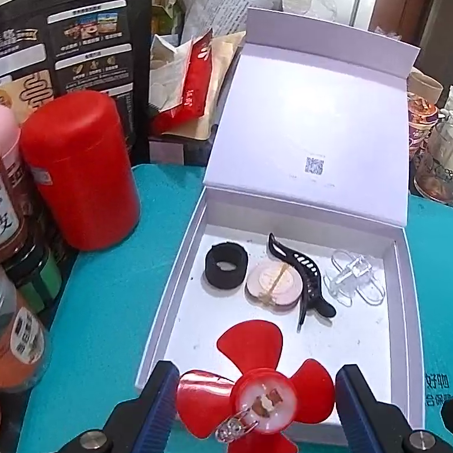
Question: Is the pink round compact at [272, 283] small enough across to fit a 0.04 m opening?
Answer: nope

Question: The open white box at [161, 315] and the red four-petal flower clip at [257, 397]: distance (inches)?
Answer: 7.9 in

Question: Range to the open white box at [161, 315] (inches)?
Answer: The open white box at [161, 315] sits about 11.1 in away.

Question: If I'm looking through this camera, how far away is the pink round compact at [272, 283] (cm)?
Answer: It's roughly 35.2 cm from the lens.

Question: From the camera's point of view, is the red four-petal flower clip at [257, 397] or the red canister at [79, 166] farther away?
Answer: Probably the red canister.

